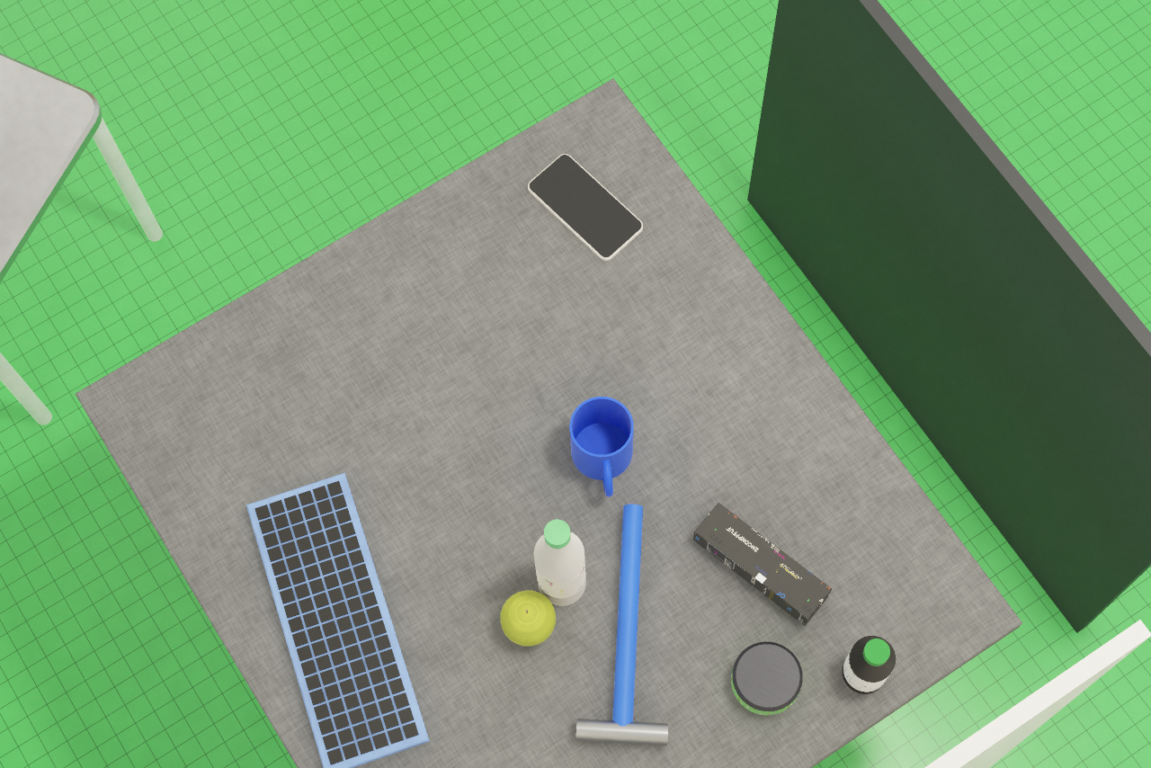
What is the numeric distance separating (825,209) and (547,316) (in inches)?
28.52

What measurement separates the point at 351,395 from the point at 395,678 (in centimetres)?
38.0

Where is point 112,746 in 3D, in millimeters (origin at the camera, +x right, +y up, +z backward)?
(-744, -583, -3024)

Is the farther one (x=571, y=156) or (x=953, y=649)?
(x=571, y=156)

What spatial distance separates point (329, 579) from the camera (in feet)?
7.666

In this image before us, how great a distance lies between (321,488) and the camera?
2.378 m

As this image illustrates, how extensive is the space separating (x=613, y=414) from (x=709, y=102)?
3.896ft

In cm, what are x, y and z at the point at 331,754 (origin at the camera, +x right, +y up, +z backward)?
(-29.4, -44.5, -226.2)

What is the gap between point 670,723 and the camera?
89.95 inches

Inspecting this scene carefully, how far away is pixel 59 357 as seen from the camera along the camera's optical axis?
3.258 m

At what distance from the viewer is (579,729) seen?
88.88 inches

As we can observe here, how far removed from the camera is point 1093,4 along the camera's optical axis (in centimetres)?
346.6

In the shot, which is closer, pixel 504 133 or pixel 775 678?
pixel 775 678

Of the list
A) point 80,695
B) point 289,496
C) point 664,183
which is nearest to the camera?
point 289,496

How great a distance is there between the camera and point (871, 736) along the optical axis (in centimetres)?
300.9

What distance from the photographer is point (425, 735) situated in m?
2.271

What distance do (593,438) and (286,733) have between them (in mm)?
530

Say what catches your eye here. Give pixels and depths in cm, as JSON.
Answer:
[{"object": "bottle", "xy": [869, 665], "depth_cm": 220.0}, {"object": "phone", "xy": [585, 207], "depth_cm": 251.7}]
